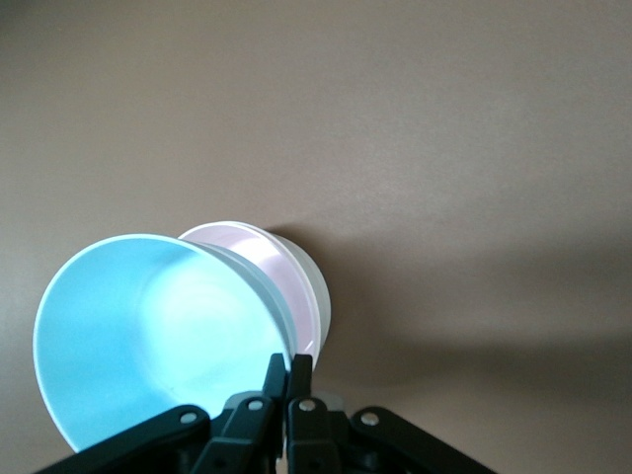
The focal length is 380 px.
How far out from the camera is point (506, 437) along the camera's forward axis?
0.721 ft

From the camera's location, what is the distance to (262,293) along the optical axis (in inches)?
5.95

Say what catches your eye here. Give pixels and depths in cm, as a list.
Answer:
- white bowl [317,292]: 24.4 cm
- pink bowl [259,243]: 25.7 cm

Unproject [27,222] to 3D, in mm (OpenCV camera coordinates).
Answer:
(-302, -16, 393)

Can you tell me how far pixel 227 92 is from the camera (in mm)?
283

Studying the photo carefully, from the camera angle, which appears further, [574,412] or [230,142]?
[230,142]

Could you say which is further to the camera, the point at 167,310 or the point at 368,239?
the point at 368,239

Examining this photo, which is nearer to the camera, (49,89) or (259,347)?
(259,347)

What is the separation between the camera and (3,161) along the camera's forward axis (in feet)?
1.323

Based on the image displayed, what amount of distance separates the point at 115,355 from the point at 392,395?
0.543 feet

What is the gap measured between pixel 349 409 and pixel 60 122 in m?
0.365

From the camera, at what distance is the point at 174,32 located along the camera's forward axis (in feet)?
0.985

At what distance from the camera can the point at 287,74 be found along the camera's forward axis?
0.861 ft

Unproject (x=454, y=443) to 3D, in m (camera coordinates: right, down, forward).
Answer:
(0.083, 0.126, 0.232)

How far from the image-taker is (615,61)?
0.189m

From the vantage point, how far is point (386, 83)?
236mm

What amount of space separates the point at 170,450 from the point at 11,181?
43.0 cm

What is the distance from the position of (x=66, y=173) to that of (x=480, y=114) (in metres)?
0.364
